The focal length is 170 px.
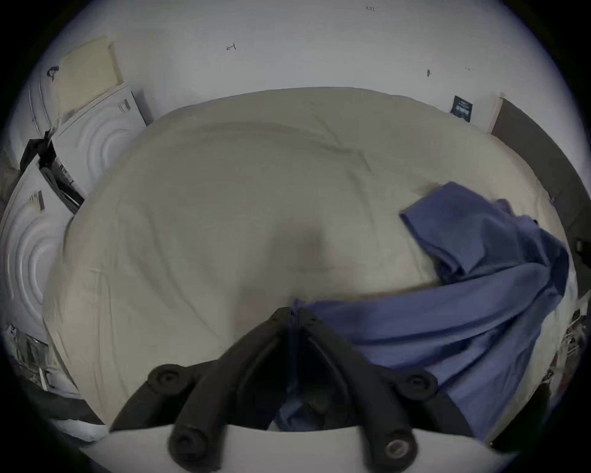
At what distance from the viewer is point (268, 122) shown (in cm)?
31.7

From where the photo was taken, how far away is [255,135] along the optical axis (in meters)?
0.280

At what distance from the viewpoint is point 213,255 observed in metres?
0.160

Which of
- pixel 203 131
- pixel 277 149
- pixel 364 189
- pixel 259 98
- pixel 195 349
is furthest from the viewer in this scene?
pixel 259 98

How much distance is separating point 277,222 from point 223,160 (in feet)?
0.517

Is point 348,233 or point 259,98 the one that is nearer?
point 348,233

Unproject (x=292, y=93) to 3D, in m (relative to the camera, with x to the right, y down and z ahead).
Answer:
(-0.013, -0.542, 0.515)

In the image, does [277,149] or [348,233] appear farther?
[277,149]

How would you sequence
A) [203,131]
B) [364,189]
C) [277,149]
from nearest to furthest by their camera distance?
[364,189]
[277,149]
[203,131]

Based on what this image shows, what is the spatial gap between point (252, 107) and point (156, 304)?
526 mm

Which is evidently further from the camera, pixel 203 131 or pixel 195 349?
pixel 203 131

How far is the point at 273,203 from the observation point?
186 mm

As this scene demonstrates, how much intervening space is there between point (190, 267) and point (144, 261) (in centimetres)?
8.1

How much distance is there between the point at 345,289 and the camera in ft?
0.449

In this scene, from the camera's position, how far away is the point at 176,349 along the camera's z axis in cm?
11.4

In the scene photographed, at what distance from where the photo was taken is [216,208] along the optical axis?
0.621 ft

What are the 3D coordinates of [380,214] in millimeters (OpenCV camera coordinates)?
(89, -24, 170)

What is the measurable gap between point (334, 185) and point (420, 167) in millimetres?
162

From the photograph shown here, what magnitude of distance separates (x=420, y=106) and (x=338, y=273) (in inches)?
35.32

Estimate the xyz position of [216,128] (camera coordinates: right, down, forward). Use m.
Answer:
(-0.186, -0.255, 0.331)

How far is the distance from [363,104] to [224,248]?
567 millimetres

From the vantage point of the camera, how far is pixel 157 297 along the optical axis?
0.139 meters

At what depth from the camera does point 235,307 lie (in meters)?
0.134
